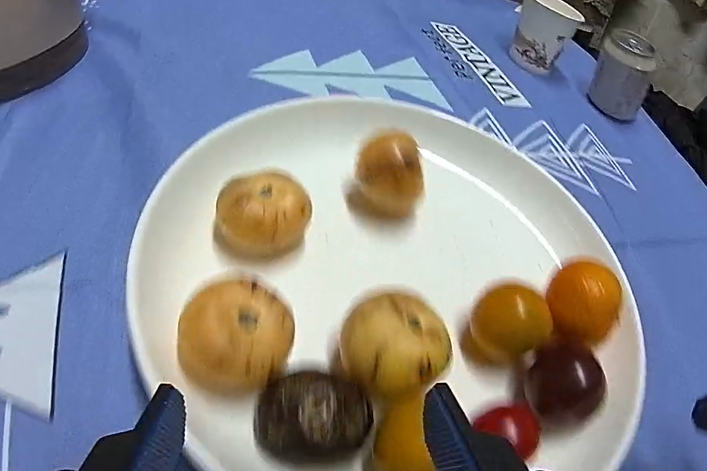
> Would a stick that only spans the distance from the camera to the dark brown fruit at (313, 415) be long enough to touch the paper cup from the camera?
no
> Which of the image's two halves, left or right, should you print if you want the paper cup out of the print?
left
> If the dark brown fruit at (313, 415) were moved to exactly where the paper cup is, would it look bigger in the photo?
no
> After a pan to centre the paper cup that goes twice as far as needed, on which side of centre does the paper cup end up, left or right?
left
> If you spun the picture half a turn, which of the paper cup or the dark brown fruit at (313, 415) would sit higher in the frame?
the dark brown fruit
